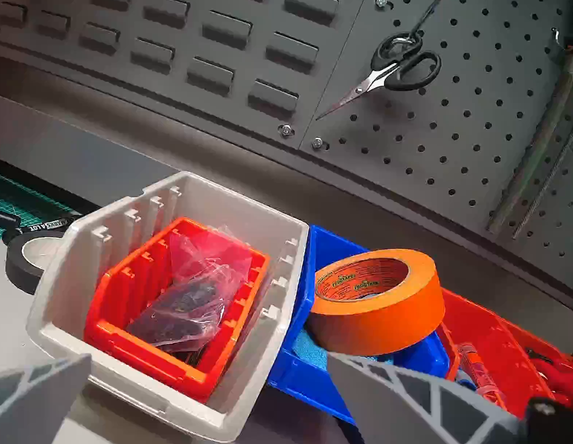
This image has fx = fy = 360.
Judging by eye, the point at column 420, row 271 is 27.5cm from the camera.
Looking through the camera, the point at column 448, row 312 is about 39.3cm away.
Of the beige tool box @ column 155, row 388 and the point at column 21, row 71, the shallower in depth is the beige tool box @ column 155, row 388.
Judging by eye, the point at column 90, row 323 is 20.8cm from the camera.
The z-distance from the camera to the point at column 212, row 267 is 33.0cm.
